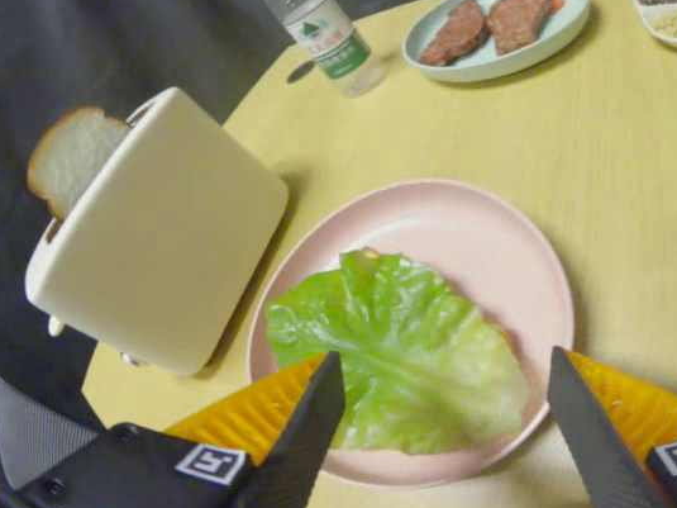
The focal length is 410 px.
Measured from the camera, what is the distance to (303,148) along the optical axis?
45.2cm

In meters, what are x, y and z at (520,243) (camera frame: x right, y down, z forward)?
(0.098, -0.005, 0.211)

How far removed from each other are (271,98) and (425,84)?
12.37 inches

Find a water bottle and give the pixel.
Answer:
(311,24)

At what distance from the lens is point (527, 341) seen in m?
0.191

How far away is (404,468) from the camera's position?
19.1 centimetres

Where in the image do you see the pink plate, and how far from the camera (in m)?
[476,236], 0.240 m

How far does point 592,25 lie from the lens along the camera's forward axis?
11.46 inches

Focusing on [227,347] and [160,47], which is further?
[160,47]

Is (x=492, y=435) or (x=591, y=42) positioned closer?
(x=492, y=435)

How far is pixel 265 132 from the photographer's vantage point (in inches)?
21.38

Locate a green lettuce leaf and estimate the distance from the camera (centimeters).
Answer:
[401,354], 20.3 centimeters

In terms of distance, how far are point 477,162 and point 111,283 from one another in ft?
0.963

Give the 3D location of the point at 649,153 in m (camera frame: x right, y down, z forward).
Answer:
(0.193, -0.068, 0.199)

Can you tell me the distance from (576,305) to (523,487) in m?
0.116

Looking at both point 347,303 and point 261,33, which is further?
point 261,33

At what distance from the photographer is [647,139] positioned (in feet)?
0.672

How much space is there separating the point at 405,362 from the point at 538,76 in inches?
11.55

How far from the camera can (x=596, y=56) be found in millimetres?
269

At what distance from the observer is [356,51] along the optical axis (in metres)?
0.407

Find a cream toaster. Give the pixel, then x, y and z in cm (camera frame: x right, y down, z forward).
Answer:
(161, 233), at (-13.7, -1.2, 29.9)
